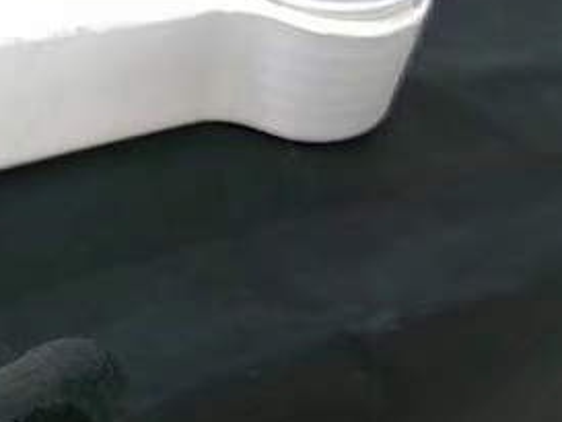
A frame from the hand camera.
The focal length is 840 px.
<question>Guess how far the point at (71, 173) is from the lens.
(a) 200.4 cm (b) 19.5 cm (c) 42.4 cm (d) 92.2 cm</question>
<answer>(b) 19.5 cm</answer>
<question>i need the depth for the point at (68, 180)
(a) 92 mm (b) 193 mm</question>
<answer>(b) 193 mm</answer>
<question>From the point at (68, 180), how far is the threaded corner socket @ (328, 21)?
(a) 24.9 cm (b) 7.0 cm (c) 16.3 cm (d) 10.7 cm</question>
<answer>(b) 7.0 cm</answer>
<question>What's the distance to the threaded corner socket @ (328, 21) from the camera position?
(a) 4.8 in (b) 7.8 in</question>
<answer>(b) 7.8 in</answer>
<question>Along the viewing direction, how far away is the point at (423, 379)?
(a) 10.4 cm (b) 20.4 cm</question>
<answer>(b) 20.4 cm</answer>
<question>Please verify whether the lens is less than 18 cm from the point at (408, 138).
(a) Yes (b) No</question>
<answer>(b) No</answer>
